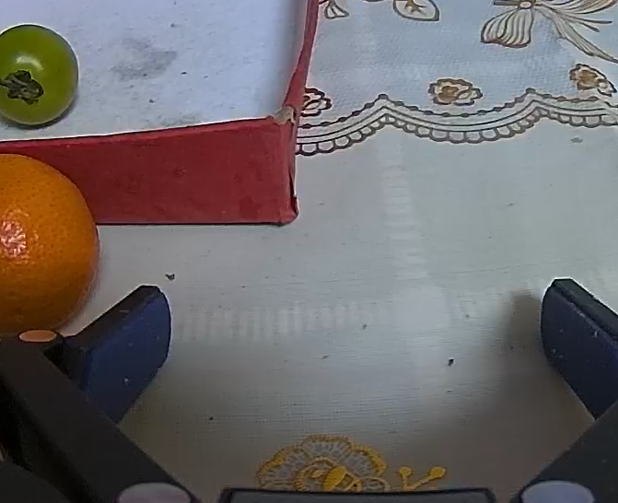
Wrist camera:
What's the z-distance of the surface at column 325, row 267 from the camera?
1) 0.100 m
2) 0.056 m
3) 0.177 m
3
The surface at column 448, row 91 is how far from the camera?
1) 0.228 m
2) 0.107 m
1
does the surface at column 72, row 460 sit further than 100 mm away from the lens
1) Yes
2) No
2
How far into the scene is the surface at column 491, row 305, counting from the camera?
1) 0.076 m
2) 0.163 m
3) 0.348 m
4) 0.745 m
2
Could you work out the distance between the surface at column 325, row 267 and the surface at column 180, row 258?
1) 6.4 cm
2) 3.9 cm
2
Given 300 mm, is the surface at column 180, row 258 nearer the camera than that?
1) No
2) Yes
2
